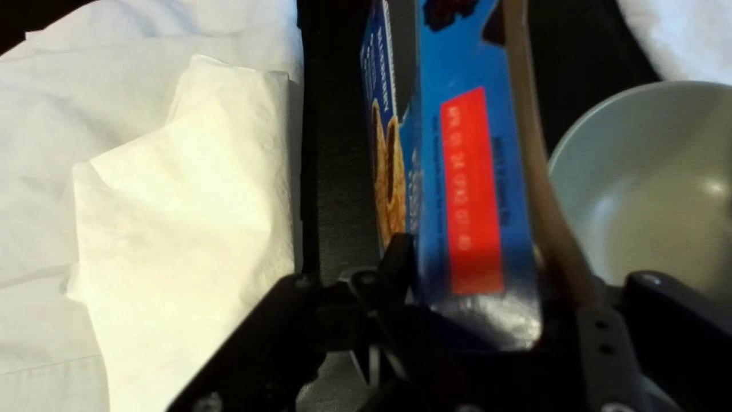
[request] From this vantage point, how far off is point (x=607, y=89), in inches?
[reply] Seen from the camera, point (x=607, y=89) lies at a depth of 11.0 in.
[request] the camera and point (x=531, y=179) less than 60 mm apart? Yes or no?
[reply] no
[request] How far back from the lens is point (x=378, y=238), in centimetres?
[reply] The estimated depth of point (x=378, y=238) from the camera is 25.6 cm.
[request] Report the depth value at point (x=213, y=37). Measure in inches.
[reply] Point (x=213, y=37) lies at roughly 11.1 in from the camera.
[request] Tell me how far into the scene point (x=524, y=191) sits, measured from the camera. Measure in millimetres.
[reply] From where the picture was taken, point (x=524, y=191) is about 104 mm away.
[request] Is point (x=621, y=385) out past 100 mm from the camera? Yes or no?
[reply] no
